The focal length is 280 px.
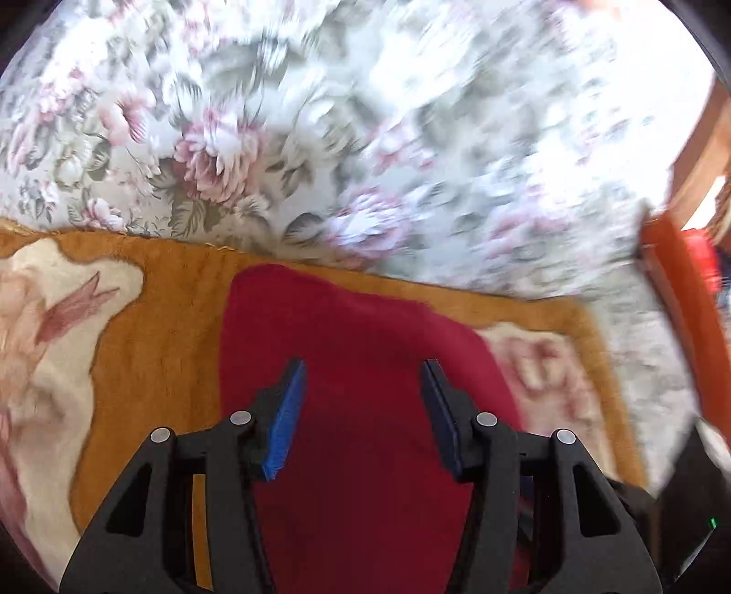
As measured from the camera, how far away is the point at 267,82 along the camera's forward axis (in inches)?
6.74

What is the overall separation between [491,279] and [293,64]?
0.322m

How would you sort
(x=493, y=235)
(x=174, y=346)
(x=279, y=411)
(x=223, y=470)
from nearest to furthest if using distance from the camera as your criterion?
(x=223, y=470), (x=279, y=411), (x=174, y=346), (x=493, y=235)

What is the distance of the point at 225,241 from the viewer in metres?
0.238

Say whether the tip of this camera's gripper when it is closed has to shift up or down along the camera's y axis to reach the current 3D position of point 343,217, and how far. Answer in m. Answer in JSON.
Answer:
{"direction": "up", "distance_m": 0.109}

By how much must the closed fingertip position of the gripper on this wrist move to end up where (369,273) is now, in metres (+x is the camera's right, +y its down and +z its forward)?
(0.009, -0.061, 0.163)

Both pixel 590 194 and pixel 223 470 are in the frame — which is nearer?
pixel 223 470

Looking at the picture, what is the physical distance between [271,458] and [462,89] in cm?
31.7

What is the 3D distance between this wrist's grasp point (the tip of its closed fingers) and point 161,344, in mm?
147

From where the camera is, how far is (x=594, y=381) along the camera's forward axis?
283mm

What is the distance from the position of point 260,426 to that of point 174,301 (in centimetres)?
17.2

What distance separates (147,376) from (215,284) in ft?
0.321

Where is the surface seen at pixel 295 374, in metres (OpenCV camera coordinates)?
(-0.025, 0.028, 0.101)

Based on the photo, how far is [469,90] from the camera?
21.1cm

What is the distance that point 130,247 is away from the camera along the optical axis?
0.641ft

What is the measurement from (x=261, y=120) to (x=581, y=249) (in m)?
0.441

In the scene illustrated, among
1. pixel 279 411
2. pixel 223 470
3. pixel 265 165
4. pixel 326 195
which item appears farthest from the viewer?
pixel 326 195

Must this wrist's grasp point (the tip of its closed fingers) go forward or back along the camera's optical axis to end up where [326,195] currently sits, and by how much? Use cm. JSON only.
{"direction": "forward", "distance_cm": 10.2}

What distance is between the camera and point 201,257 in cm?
22.3

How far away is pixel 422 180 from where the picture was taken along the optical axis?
0.243m

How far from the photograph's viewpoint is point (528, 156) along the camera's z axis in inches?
10.07

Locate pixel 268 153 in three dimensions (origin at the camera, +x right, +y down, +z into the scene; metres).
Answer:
(-0.077, -0.119, 0.200)

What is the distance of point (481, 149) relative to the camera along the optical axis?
242 mm

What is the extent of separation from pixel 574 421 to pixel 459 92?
0.383 m

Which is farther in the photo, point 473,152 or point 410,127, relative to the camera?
point 473,152

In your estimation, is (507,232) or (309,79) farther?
(507,232)

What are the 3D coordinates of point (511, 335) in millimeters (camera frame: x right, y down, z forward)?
(176, 43, 298)
